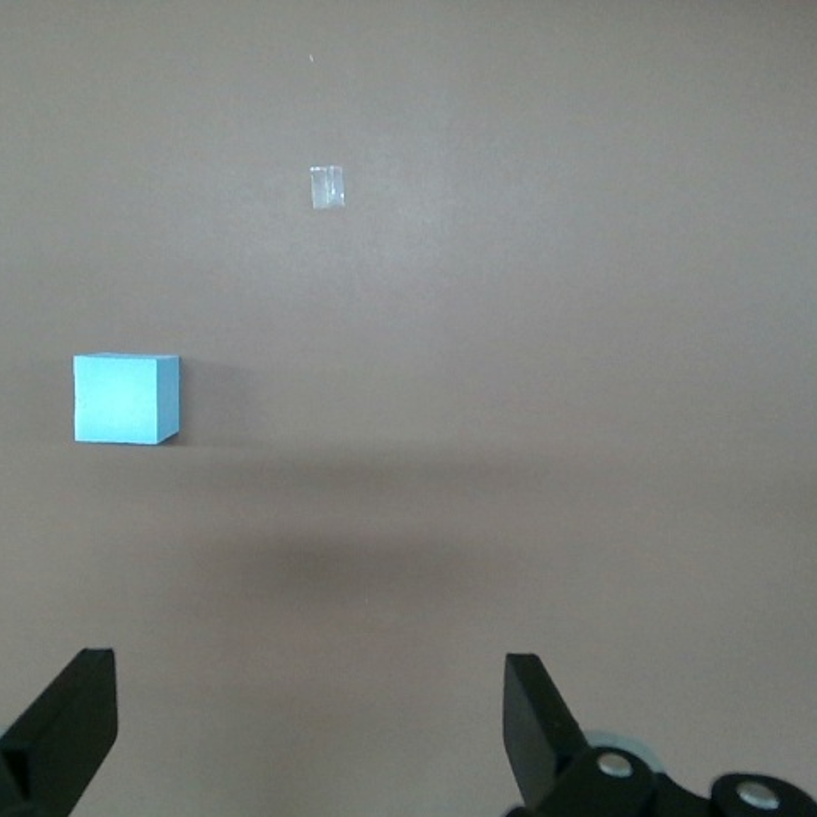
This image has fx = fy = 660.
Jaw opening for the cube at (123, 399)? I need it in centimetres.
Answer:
7.6cm
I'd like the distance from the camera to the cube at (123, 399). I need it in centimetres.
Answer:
47.1cm
